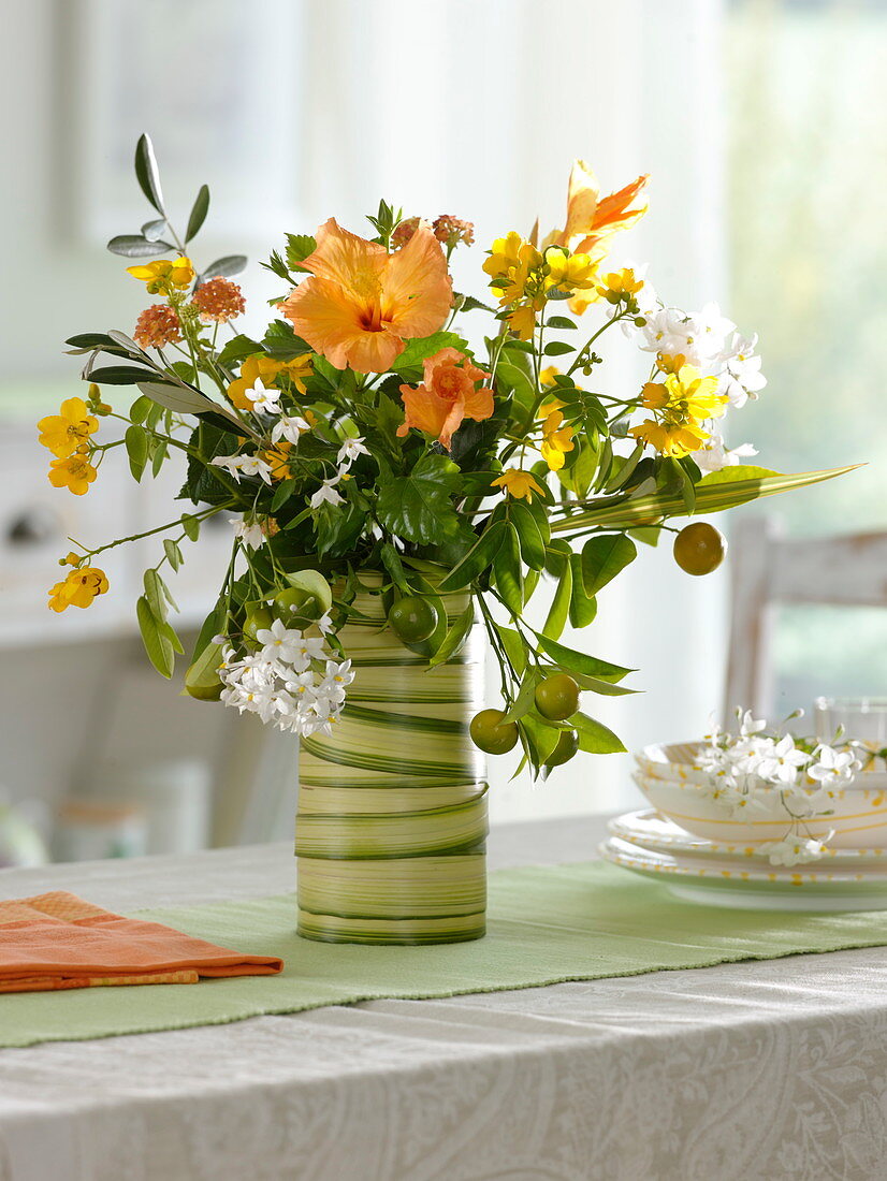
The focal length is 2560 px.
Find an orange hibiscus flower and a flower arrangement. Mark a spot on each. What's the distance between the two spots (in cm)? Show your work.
Orange hibiscus flower: at (368, 297), depth ~ 149.0 cm
Flower arrangement: at (411, 455), depth ~ 153.0 cm
Gap across the image ~ 9.3 cm
Depth gap = 153.0 - 149.0 = 4.0 cm
Distance = sqrt(gap across the image**2 + depth gap**2) = sqrt(9.3**2 + 4.0**2) = 10.1 cm
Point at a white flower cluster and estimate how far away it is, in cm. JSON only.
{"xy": [707, 356], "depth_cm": 154.6}
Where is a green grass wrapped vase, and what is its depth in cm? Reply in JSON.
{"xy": [394, 795], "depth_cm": 156.3}
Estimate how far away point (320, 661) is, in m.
1.502
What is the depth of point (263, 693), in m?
1.469
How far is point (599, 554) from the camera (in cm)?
160.9
